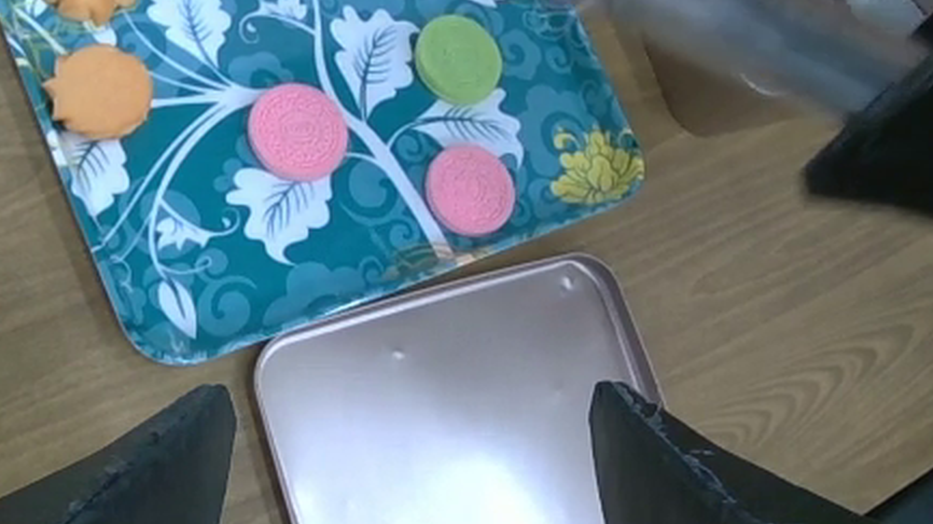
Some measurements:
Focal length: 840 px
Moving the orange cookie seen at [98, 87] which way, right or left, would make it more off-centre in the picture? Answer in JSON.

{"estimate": "left"}

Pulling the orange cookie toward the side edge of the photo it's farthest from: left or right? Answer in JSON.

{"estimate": "right"}

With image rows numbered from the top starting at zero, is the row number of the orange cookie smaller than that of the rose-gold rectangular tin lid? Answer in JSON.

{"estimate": "yes"}

